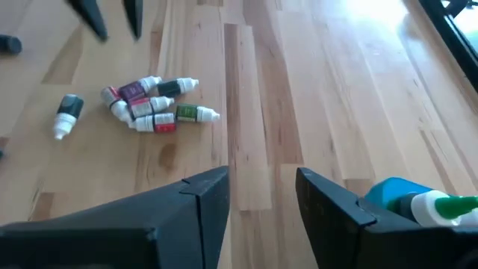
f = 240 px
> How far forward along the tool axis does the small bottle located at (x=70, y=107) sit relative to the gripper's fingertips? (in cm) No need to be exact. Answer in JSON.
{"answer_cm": 15}
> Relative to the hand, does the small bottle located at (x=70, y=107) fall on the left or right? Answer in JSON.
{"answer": "left"}
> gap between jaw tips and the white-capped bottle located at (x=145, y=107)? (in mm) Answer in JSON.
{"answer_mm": 204}
